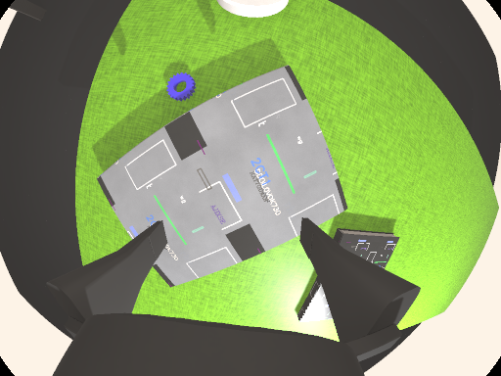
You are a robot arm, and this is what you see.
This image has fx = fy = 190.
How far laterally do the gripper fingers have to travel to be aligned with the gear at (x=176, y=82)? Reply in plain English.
For the gear at (x=176, y=82): 6.2 cm to the left.
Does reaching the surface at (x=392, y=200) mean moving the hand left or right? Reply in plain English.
The answer is right.
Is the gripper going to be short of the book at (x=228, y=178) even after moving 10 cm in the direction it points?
no
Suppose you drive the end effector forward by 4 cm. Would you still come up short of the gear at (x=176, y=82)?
yes
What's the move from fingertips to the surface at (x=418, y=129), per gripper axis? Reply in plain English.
Go 26.9 cm to the right, 9.0 cm up and 9.9 cm forward.
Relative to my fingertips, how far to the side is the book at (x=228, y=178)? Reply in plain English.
It's 0.6 cm to the left.
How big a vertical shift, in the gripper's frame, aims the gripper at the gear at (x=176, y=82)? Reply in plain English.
Around 11.8 cm up, I think.
